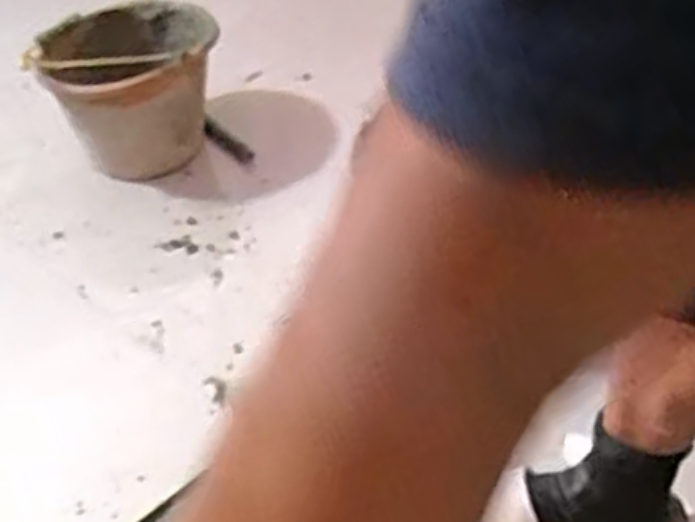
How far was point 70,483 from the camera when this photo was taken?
3.391 feet

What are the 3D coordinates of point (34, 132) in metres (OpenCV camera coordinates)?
(-0.551, -0.222, 1.600)

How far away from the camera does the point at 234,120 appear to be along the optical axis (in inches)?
65.63

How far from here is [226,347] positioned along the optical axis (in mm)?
1210

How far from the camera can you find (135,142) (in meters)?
1.430

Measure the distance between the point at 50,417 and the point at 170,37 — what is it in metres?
0.690

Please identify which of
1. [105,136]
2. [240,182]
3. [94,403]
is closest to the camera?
[94,403]

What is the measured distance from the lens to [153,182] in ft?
4.892

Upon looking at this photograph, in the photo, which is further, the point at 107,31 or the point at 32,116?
the point at 32,116

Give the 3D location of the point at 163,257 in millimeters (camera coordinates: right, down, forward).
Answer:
(-274, -6, 1351)

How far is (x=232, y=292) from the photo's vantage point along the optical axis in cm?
130.9

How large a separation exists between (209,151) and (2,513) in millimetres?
722

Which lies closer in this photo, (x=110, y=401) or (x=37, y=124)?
(x=110, y=401)

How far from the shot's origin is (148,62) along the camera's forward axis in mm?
1358

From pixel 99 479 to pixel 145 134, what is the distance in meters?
0.586

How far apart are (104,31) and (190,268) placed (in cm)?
45.2

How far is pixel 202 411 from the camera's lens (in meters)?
1.126

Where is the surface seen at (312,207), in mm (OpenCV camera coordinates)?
(-62, -78, 1410)

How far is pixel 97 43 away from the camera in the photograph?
4.952 ft

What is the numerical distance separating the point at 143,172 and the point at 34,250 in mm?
222

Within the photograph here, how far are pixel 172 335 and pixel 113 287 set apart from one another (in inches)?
5.27

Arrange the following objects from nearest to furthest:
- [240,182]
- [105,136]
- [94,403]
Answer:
[94,403] → [105,136] → [240,182]

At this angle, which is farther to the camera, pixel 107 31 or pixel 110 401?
pixel 107 31
